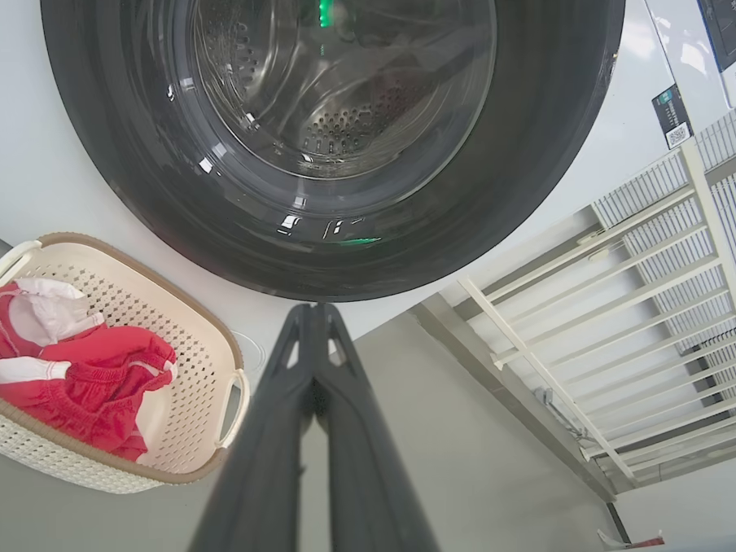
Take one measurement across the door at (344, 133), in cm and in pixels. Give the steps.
True size ≈ 47.6 cm
Endpoints: (76, 133), (589, 133)
Size in the image = 589 − 76 = 513 px
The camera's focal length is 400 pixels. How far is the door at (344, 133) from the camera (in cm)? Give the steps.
Depth = focal length × true size / size in the image = 400 × 47.6 / 513 = 37.1 cm
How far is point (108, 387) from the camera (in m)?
0.43
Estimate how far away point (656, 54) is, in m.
0.32
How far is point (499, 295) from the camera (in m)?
1.53
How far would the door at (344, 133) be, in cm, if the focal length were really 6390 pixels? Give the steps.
Depth = focal length × true size / size in the image = 6390 × 47.6 / 513 = 592.9 cm
